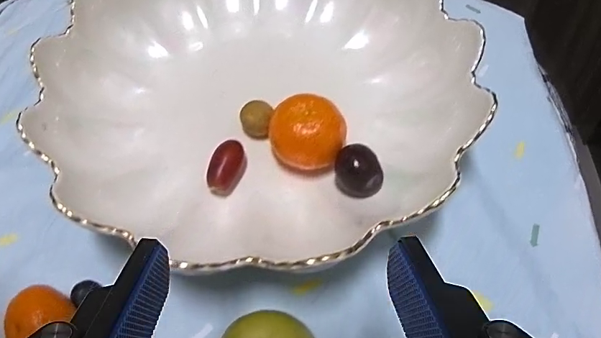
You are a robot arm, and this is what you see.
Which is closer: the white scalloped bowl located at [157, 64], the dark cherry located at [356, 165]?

dark cherry

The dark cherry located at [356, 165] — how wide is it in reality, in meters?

0.027

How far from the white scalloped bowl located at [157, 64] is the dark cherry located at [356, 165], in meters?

0.175

